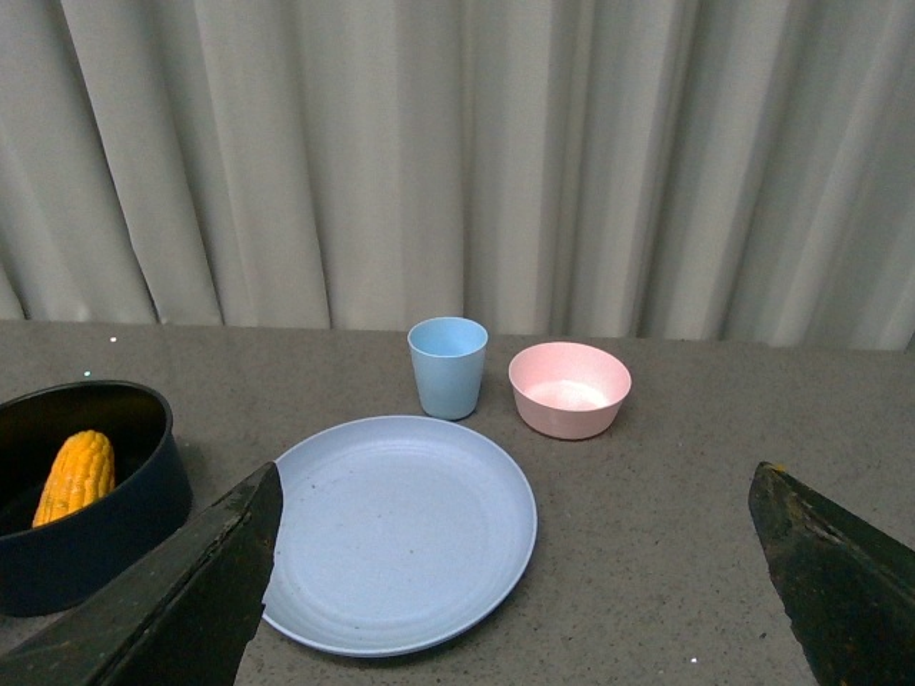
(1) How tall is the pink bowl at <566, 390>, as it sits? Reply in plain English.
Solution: Its top is 4.1 cm up.
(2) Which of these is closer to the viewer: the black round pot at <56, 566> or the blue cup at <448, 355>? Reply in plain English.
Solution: Looks like the black round pot.
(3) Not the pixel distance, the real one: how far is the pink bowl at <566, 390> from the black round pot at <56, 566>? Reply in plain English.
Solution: My estimate is 45.8 cm.
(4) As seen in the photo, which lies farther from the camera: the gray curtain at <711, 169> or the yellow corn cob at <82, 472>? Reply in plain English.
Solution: I think the gray curtain.
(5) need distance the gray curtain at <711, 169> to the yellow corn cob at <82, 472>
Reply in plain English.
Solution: roughly 67.2 cm
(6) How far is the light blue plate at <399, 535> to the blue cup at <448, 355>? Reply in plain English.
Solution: It comes to 20.5 cm.
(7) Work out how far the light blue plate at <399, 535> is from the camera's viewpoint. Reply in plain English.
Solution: The light blue plate at <399, 535> sits about 43.8 cm away.
